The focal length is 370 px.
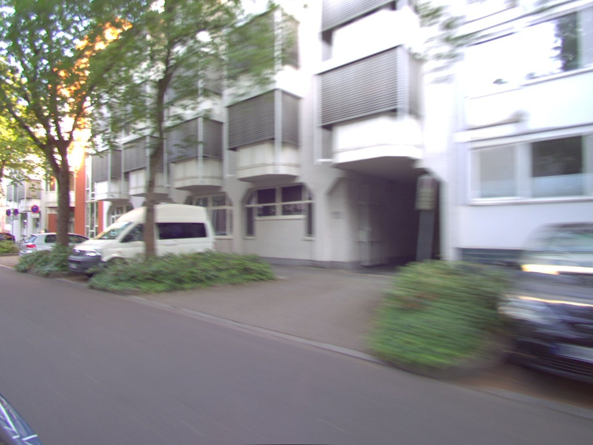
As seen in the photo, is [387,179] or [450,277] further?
[387,179]

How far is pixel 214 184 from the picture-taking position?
16681 millimetres

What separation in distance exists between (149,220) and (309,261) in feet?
20.1

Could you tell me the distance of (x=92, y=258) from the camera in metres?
10.8

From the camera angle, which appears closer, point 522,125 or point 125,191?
point 522,125

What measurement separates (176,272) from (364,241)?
6840 mm

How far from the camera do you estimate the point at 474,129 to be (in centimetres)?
989

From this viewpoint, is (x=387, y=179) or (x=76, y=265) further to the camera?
(x=387, y=179)

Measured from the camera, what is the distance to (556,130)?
28.8ft

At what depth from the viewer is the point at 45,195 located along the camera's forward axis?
1361 inches

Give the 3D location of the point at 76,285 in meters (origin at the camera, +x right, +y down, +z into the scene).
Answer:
(-6.42, 1.79, 10.75)

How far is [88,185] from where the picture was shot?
2908 cm

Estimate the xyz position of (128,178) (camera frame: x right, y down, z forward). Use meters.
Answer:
(-10.51, -2.66, 23.01)

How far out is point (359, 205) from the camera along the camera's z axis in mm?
13523

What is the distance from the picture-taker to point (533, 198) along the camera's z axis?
9.06 metres

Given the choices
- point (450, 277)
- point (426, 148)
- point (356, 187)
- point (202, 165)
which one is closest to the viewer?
point (450, 277)

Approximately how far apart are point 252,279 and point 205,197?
925 centimetres

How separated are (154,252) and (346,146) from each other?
6.29 meters

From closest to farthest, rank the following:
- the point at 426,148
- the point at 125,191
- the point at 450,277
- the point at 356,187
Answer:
1. the point at 450,277
2. the point at 426,148
3. the point at 356,187
4. the point at 125,191

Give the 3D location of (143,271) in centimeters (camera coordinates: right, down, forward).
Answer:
(-375, 117, 905)

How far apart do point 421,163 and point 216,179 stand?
9444mm

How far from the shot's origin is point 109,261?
10876 millimetres

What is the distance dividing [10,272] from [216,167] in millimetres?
9415
